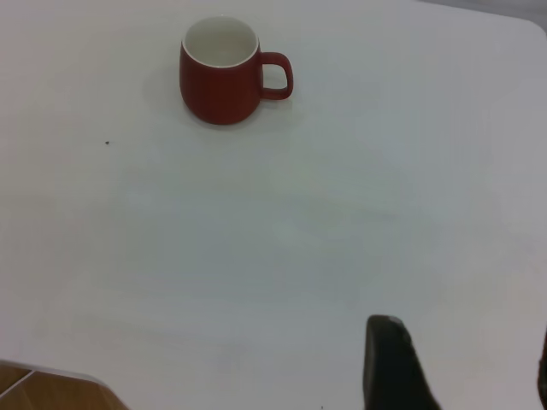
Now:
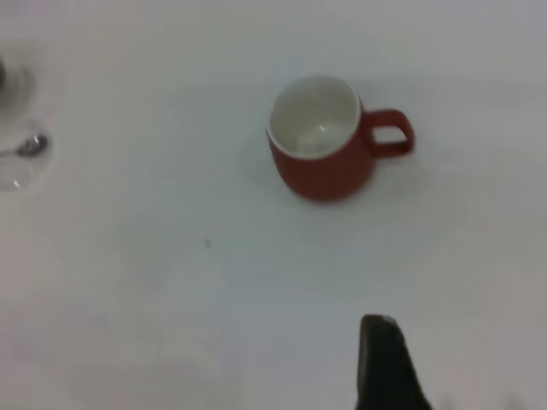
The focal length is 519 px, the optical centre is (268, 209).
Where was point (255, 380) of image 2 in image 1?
[140, 247]
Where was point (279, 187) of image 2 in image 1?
[180, 111]
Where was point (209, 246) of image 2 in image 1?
[111, 146]
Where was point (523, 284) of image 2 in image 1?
[356, 194]
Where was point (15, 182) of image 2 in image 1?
out of view
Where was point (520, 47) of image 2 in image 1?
[371, 47]
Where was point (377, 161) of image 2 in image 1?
[262, 102]
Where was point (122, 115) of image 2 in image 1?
[40, 37]
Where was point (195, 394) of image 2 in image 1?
[81, 255]
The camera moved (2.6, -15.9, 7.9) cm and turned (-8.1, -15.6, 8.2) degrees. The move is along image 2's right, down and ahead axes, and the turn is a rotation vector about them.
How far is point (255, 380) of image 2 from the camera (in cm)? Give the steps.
Match in image 1: (140, 247)
Lens distortion: small
Without the rotation = (140, 247) rotated by (8.1, 15.6, -8.2) degrees = (285, 181)
Disparity in y = 181 - 380 = -199 px
Pixels from centre = 181 - 209 = -28 px
Depth = (focal length · move down - pixels from centre · move ahead) / disparity = (519 · (-15.9) - (-28) · 7.9) / (-199) = (-8252.1 - (-221.2)) / (-199) = -8030.9 / (-199) = 40.4 cm
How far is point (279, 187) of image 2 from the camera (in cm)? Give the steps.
Match in image 1: (180, 111)
Lens distortion: small
Without the rotation = (180, 111) rotated by (8.1, 15.6, -8.2) degrees = (303, 38)
Disparity in y = 38 - 187 = -149 px
Pixels from centre = 38 - 209 = -171 px
Depth = (focal length · move down - pixels from centre · move ahead) / disparity = (519 · (-15.9) - (-171) · 7.9) / (-149) = (-8252.1 - (-1350.9)) / (-149) = -6901.2 / (-149) = 46.3 cm
